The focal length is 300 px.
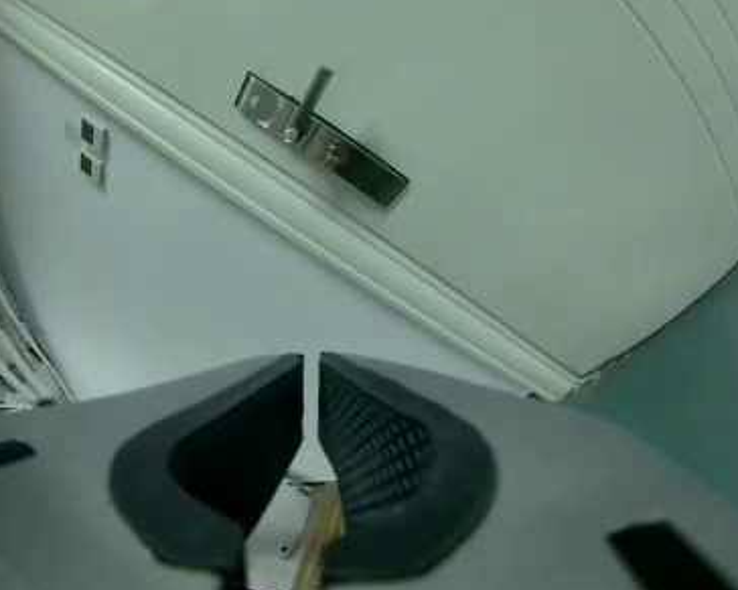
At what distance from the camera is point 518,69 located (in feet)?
1.145

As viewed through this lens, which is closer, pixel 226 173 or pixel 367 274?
pixel 226 173

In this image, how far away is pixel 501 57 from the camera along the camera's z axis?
0.339 m

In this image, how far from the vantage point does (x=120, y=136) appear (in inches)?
18.68

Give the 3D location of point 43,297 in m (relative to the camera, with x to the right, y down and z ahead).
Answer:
(-1.818, 0.157, 1.197)

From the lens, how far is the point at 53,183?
0.604 m

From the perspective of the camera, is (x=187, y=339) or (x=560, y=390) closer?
(x=560, y=390)

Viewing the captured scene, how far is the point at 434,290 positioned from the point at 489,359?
0.868 ft

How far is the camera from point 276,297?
2.482 feet

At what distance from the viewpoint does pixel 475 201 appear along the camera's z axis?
0.514 metres

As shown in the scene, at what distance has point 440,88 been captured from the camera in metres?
0.380

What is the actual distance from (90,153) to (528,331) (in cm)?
117.7

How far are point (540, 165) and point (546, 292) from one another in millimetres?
299

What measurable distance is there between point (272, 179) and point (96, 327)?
1.416 m

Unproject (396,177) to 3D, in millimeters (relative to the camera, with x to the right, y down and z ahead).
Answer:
(51, -193, 488)

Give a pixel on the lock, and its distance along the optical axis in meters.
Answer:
(323, 138), 0.446 meters

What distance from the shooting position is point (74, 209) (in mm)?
667

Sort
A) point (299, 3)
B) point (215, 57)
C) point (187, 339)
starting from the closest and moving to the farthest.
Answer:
1. point (299, 3)
2. point (215, 57)
3. point (187, 339)
